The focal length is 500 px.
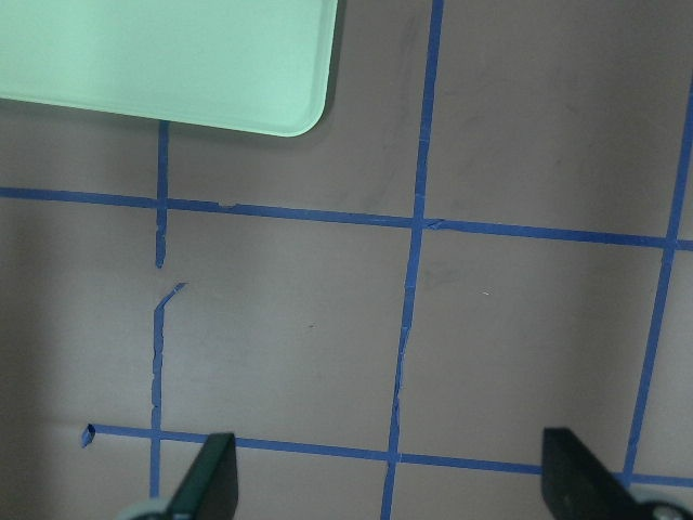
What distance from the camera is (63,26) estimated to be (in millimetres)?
450

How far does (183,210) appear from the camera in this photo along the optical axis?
478 mm

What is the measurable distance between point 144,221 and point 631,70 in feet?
1.530

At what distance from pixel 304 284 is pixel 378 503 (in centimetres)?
24.0

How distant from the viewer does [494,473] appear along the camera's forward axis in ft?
1.661

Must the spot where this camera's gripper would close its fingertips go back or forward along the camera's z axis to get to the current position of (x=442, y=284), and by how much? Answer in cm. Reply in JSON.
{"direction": "forward", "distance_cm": 31.9}

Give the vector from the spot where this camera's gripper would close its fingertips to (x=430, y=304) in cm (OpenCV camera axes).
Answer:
(6.7, -1.6, 32.2)

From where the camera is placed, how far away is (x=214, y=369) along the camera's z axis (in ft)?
1.643

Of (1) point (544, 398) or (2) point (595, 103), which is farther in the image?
(1) point (544, 398)

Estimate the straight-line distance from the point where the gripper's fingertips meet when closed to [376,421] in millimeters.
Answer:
357

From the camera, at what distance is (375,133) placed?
1.509 ft

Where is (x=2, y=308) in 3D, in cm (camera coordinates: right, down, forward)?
(-34.5, 4.6, 50.1)

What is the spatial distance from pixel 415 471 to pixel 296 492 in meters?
0.124

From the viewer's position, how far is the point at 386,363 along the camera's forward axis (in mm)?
493

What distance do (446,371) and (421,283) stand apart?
9.1 centimetres

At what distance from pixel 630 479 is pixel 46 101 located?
2.193 feet

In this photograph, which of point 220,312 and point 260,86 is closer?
point 260,86

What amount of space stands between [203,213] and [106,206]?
94mm

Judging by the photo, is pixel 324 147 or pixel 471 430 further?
pixel 471 430

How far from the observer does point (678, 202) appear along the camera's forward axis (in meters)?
0.459

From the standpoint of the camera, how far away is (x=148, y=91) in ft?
1.501

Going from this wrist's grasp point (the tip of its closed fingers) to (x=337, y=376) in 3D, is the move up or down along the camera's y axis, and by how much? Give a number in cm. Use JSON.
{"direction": "down", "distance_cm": 5.5}

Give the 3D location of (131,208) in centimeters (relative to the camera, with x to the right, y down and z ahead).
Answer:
(-20.7, -5.1, 48.0)

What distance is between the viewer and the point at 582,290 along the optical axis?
47.5cm

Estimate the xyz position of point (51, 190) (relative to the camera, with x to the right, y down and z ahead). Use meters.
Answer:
(-0.284, -0.069, 0.480)
